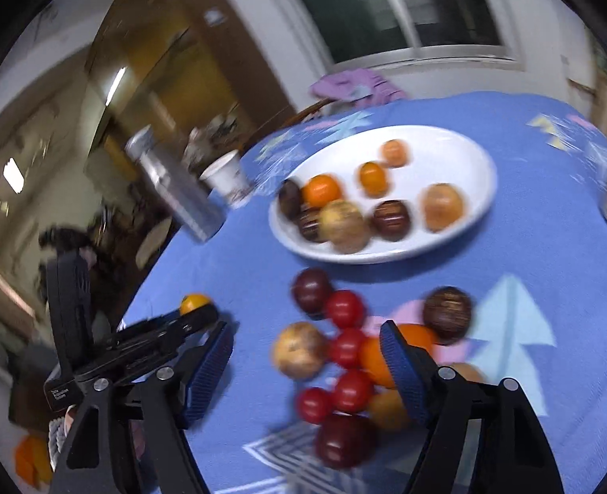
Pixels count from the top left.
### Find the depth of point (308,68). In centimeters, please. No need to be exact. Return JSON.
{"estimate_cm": 112}

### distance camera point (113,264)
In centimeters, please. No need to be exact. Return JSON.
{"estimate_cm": 266}

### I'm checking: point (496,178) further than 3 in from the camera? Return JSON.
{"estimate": true}

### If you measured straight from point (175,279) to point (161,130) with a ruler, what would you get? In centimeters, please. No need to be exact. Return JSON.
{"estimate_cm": 163}

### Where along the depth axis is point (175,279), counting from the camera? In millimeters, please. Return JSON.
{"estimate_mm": 354}

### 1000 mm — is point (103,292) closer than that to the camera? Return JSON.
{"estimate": false}

